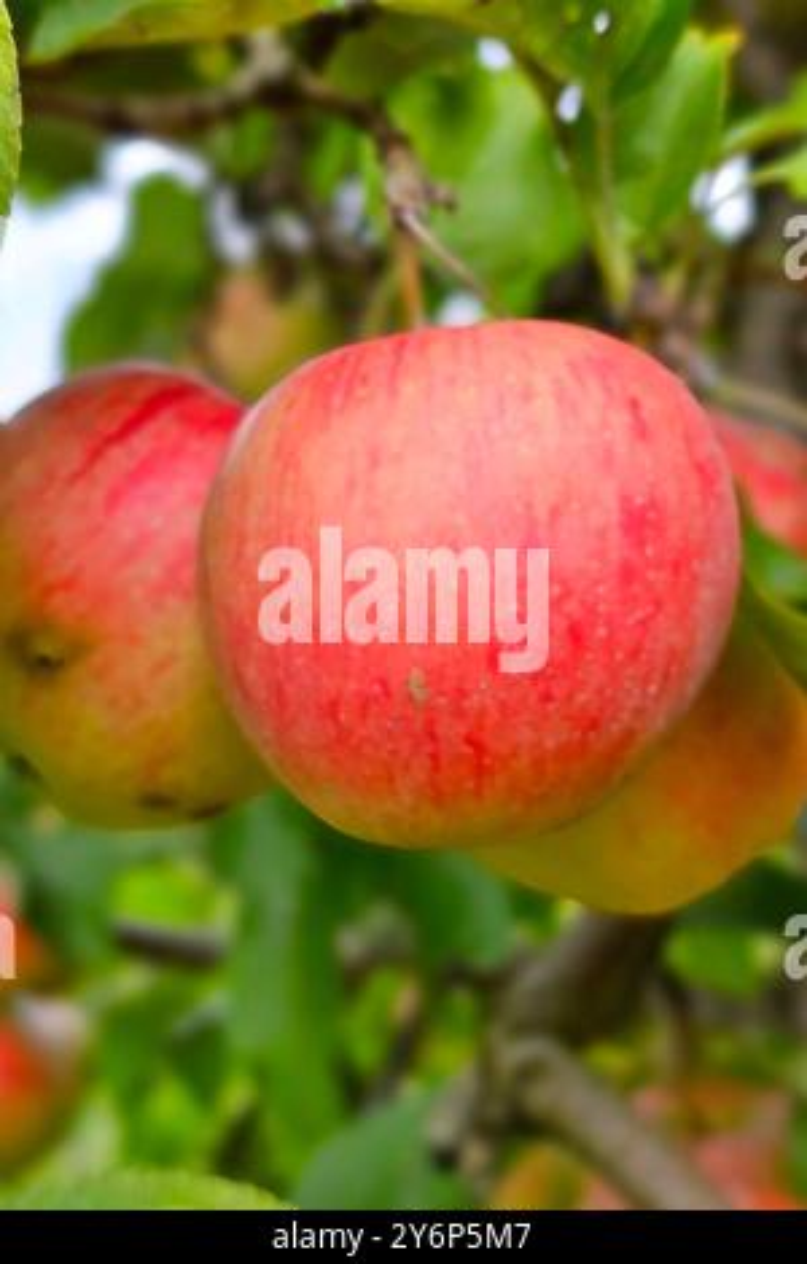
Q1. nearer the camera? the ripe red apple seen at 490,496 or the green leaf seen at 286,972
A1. The closer one is the ripe red apple.

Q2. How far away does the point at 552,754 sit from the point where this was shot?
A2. Estimated at 485 millimetres.

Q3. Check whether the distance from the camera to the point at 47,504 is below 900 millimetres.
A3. Yes

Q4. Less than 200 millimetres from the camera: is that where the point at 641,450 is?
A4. No

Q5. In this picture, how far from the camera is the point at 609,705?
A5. Looks like 487 millimetres.

